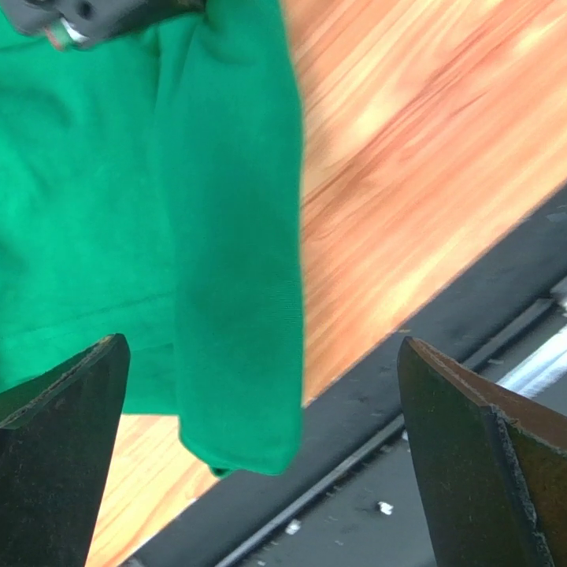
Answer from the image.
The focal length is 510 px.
(1) What's the left-right separation from the fingertips to the green t-shirt at x=99, y=182 in inches? A rough figure will do. Use signs: + is left.
Solution: +3
(2) So how far away from us is the green t-shirt at x=99, y=182 in this picture in inches? A rough figure will do.
Solution: 9
